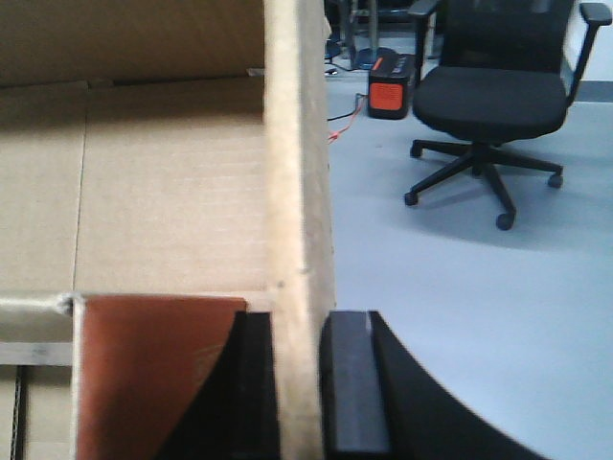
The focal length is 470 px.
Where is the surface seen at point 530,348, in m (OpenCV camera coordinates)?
(0.620, 0.371, 1.325)

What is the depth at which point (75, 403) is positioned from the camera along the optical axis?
0.141 m

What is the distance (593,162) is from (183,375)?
2086 millimetres

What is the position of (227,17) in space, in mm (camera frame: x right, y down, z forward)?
(-41, -103, 249)

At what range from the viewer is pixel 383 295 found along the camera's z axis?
1.531 meters

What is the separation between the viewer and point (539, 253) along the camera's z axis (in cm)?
155.7

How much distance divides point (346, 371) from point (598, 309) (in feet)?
5.160

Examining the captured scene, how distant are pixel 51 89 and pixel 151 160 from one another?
3.66 inches

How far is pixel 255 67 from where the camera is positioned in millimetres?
300

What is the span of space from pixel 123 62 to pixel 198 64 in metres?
0.044

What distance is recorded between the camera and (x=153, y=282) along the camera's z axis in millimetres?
287

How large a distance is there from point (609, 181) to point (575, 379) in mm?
687

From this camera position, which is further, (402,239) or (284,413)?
(402,239)

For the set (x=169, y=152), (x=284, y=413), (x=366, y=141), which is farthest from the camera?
(x=366, y=141)

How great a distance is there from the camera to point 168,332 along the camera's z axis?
182 millimetres

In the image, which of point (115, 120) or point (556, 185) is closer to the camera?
point (115, 120)

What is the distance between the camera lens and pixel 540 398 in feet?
4.026

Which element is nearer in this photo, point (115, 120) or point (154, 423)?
point (154, 423)

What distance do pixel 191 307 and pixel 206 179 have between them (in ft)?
0.388

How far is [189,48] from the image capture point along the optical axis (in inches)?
10.80

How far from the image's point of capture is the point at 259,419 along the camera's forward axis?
7.5 centimetres

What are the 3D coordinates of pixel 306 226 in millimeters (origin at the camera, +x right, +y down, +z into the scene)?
(0, 3, 99)

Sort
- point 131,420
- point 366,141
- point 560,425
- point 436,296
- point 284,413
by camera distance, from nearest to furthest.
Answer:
point 284,413, point 131,420, point 560,425, point 436,296, point 366,141
